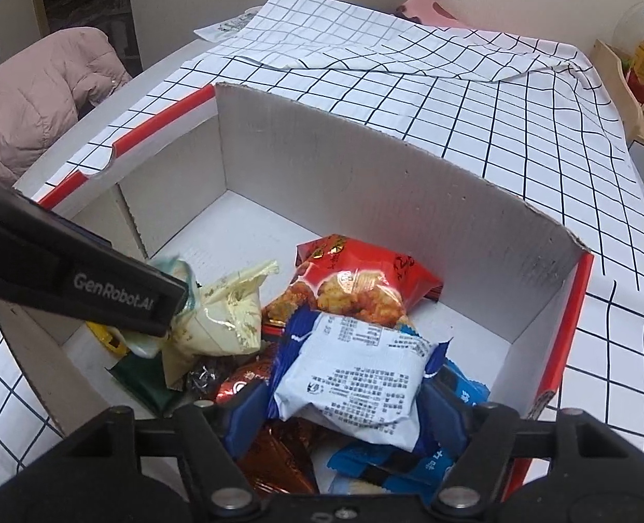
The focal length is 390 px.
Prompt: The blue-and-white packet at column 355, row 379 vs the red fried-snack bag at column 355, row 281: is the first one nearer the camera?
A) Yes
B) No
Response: A

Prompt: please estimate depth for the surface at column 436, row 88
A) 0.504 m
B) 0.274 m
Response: A

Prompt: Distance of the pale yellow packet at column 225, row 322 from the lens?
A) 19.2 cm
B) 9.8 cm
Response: A

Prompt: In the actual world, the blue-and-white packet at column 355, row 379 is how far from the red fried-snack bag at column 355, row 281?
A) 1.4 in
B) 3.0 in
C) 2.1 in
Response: B

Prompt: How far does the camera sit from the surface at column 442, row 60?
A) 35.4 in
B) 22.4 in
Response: B

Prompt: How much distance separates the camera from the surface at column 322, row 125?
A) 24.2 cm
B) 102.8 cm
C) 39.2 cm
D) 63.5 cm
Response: A

